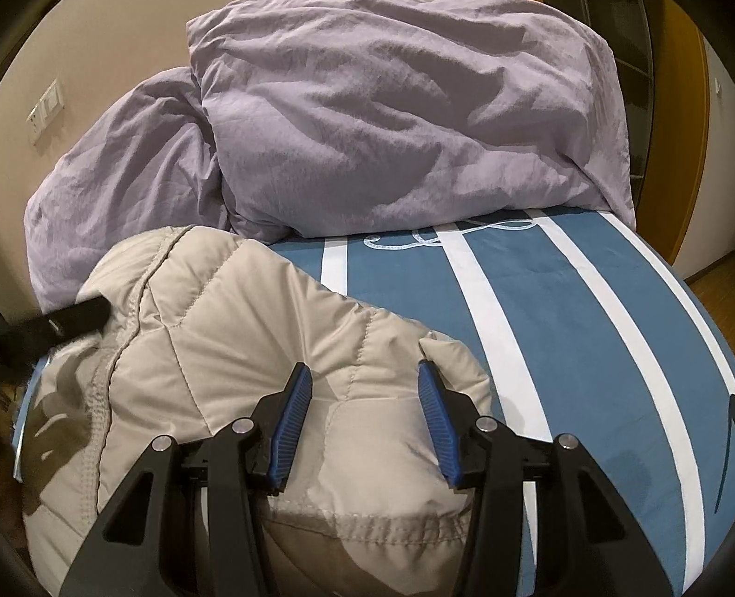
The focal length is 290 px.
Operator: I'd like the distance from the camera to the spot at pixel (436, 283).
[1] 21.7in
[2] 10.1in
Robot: 2
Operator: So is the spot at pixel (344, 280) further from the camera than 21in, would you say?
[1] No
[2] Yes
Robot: 1
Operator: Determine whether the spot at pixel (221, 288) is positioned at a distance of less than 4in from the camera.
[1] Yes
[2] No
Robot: 2
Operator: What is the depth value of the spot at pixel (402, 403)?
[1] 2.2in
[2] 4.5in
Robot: 2
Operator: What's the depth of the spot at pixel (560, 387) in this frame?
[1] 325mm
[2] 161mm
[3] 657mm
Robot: 2
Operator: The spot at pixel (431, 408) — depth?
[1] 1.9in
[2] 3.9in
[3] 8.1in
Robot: 2
